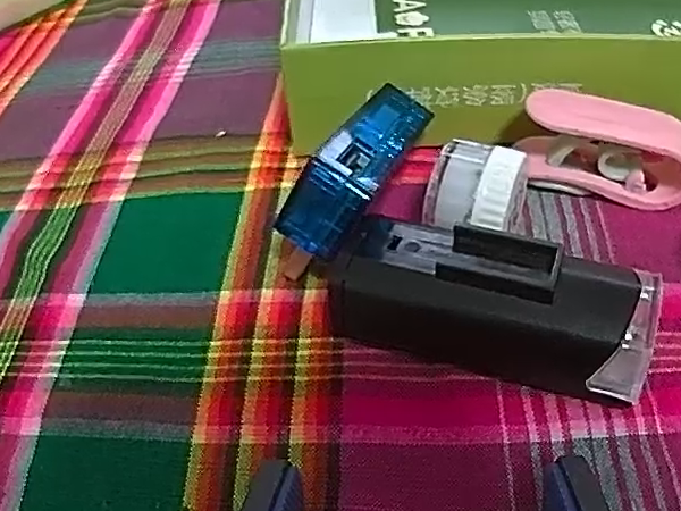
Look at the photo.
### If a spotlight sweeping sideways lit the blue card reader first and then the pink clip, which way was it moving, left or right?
right

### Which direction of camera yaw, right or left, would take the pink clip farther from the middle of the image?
left

